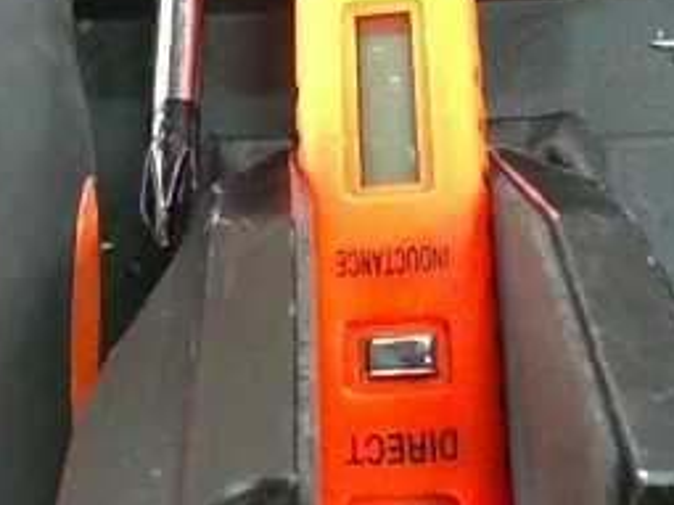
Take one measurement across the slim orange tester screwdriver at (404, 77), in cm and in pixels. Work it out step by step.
True span ≈ 1.6 cm
Endpoints: (300, 83), (479, 74)
Span in pixels = √((479 - 300)² + (83 - 74)²) = 179 px
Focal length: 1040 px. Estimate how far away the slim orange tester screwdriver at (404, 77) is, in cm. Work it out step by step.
Distance = focal length · true span / span in pixels = 1040 · 1.6 / 179 = 9.3 cm
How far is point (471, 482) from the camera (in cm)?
8.5
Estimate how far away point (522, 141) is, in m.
0.104
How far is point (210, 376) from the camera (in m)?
0.066
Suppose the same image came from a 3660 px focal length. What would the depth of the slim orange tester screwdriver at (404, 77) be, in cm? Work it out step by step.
Distance = focal length · true span / span in pixels = 3660 · 1.6 / 179 = 32.7 cm
